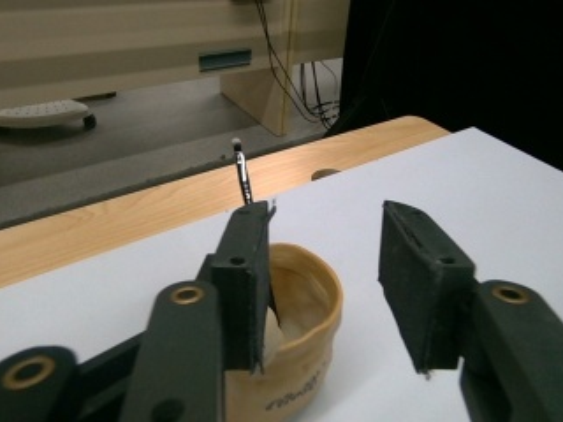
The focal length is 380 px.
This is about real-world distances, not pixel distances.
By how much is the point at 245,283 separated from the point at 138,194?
0.360 m

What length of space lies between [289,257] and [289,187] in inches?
8.59

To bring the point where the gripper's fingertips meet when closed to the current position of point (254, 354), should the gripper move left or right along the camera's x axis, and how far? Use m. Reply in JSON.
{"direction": "left", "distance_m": 0.017}

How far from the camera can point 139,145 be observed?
5.340 ft

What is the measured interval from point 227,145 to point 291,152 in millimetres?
1227

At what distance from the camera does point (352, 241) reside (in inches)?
13.48

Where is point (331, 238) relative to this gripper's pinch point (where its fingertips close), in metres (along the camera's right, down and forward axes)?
(0.034, 0.017, 0.230)

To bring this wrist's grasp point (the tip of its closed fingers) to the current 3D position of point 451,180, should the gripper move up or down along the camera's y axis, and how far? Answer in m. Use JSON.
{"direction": "up", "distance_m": 0.043}

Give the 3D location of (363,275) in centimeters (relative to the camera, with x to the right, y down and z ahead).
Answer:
(6.7, 5.3, 31.2)

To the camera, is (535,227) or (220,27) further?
(220,27)

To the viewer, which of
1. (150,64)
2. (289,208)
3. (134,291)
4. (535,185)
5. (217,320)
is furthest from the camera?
(150,64)

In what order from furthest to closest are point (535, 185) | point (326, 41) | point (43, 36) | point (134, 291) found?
point (326, 41) > point (43, 36) > point (535, 185) > point (134, 291)

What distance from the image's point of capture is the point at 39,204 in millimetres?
1288

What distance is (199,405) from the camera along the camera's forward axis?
48 millimetres

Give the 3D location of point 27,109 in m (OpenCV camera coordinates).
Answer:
(-1.012, -0.403, 1.528)

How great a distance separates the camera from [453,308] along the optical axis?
0.245 ft

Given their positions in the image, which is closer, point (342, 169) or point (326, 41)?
point (342, 169)

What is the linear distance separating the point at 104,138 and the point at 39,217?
0.518 metres

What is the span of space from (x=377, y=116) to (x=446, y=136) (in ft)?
3.296

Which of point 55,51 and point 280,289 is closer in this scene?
point 280,289

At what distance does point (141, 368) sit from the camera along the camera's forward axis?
5.4cm

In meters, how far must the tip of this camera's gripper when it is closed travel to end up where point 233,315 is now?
0.043

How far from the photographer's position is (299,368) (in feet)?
0.605

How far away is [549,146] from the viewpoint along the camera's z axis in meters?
1.078

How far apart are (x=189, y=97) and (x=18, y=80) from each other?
1.008 m

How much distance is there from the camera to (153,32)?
1.227 metres

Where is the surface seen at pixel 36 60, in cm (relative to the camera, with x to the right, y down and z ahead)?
(-70.3, -43.2, 109.9)
